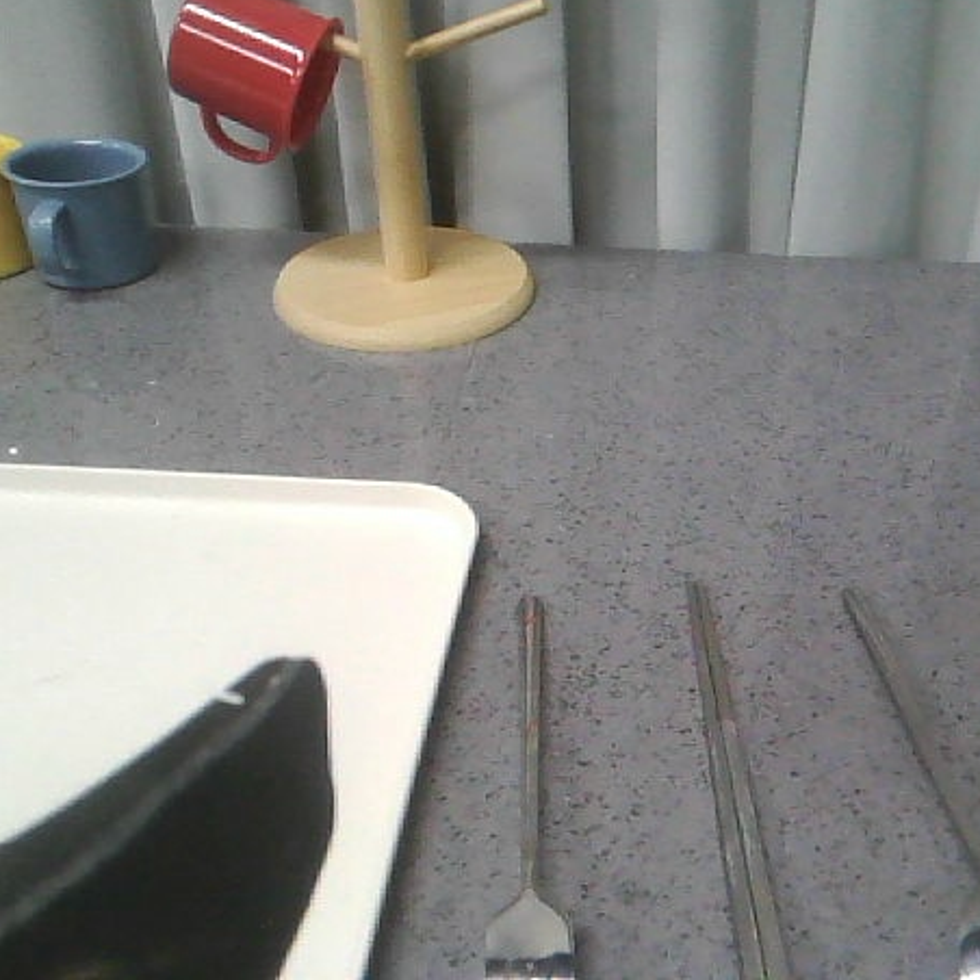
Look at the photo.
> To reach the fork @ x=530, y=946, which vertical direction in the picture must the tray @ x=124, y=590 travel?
down
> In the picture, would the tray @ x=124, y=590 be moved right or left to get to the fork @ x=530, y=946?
right
